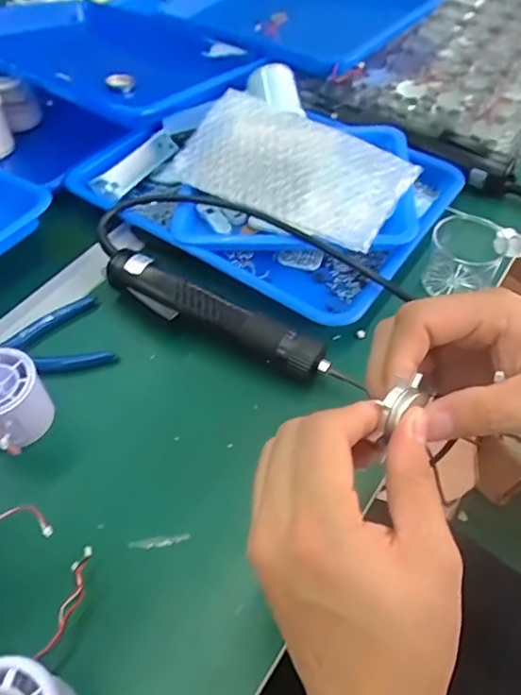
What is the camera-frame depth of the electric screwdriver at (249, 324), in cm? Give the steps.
Edge pixels: (107, 263), (364, 390)
True size across the view ≈ 23.7 cm
Size in the image = √((364 - 107)² + (390 - 263)²) = 287 px
Focal length ≈ 540 px
Depth = focal length · true size / size in the image = 540 · 23.7 / 287 = 44.6 cm
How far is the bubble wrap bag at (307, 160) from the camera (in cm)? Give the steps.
Edge pixels: (195, 132), (396, 210)
True size across the view ≈ 20.8 cm
Size in the image = √((396 - 195)² + (210 - 132)²) = 216 px
Depth = focal length · true size / size in the image = 540 · 20.8 / 216 = 52.0 cm
